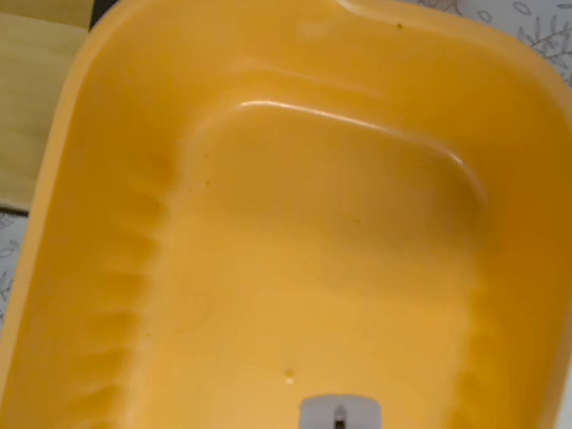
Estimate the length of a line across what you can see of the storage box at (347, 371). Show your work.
Real span ~ 16.6 cm
Edge pixels: (12, 291), (556, 422)
Span in pixels = sqrt((556 - 12)**2 + (422 - 291)**2) = 560 px
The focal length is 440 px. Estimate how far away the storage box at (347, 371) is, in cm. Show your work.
Distance = focal length * real span / span in pixels = 440 * 16.6 / 560 = 13.0 cm
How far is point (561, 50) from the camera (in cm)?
18.8
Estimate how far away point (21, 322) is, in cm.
13.6
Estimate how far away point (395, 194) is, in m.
0.190
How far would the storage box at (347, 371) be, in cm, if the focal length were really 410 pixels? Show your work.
Distance = focal length * real span / span in pixels = 410 * 16.6 / 560 = 12.2 cm
